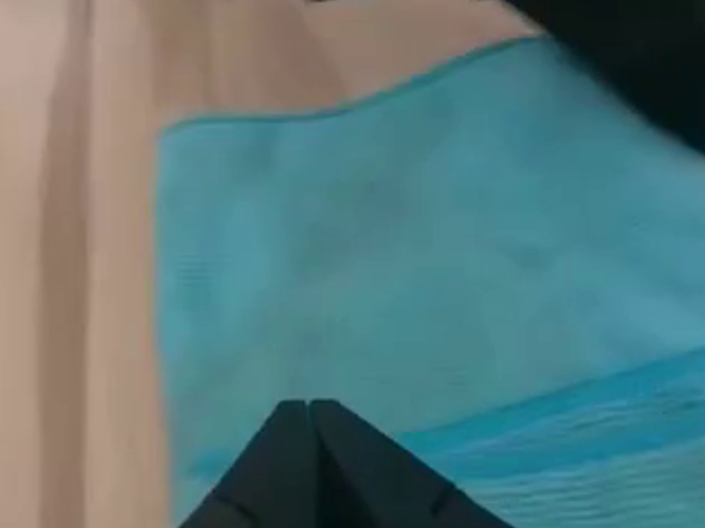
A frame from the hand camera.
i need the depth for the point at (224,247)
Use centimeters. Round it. Estimated at 21 centimeters.
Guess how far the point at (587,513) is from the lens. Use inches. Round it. Somewhere near 6 inches.
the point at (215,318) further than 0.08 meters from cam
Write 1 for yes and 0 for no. 1
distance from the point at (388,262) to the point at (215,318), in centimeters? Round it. It comes to 5 centimeters.
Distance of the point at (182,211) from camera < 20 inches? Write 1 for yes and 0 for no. 1
